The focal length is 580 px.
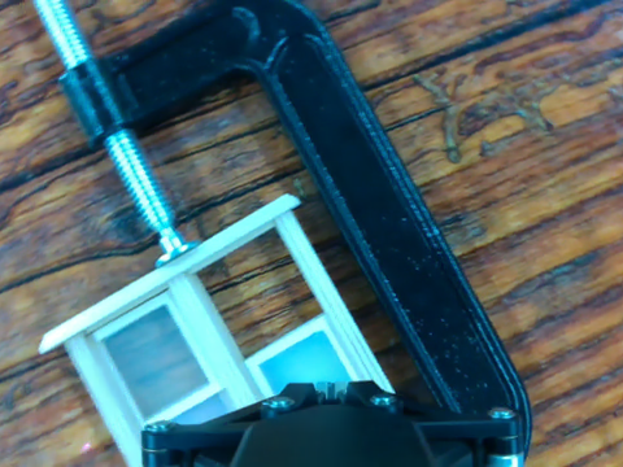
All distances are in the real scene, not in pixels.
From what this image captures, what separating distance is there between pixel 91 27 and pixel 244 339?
0.191m

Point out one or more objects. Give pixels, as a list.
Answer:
- window [208,344]

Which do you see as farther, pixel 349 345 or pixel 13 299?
pixel 13 299

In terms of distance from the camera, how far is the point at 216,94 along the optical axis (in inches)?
12.82

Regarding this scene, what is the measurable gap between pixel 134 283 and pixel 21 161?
9.7 cm

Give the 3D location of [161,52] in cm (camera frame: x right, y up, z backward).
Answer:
(-7.8, 9.5, -31.2)

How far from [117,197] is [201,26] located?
0.336 ft

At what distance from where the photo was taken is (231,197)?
32.4 centimetres

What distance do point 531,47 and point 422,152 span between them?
0.082 m

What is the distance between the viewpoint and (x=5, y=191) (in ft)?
1.086

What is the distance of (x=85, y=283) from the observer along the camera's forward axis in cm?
32.7

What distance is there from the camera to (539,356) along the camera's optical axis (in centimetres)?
31.2

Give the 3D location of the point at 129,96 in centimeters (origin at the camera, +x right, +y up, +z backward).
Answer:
(-9.4, 7.1, -31.0)

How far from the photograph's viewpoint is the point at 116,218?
0.327 m

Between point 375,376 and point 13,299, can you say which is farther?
point 13,299

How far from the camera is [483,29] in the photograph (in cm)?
31.9

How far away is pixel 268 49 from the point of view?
309 mm
